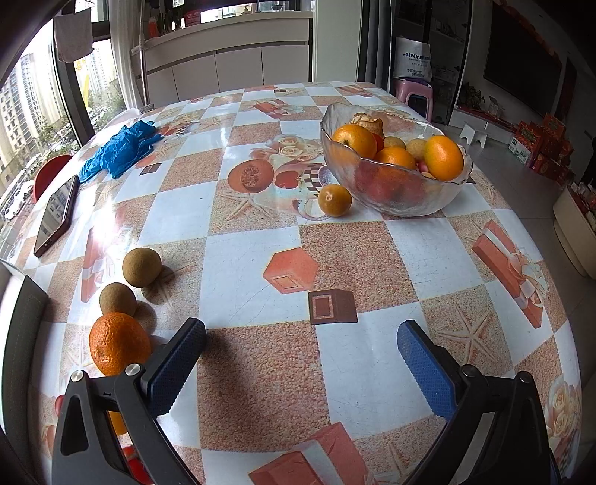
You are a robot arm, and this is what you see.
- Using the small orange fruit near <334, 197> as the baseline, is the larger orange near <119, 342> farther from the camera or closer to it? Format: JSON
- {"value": "closer"}
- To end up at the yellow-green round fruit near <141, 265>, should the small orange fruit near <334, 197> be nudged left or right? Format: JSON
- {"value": "left"}
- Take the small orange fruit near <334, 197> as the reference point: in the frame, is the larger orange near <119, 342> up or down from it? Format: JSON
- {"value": "down"}
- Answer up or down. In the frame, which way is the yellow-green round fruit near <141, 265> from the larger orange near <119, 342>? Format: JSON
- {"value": "up"}
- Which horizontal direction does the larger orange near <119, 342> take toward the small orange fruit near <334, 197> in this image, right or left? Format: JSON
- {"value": "right"}
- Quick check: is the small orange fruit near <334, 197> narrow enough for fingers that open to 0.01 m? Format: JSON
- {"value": false}
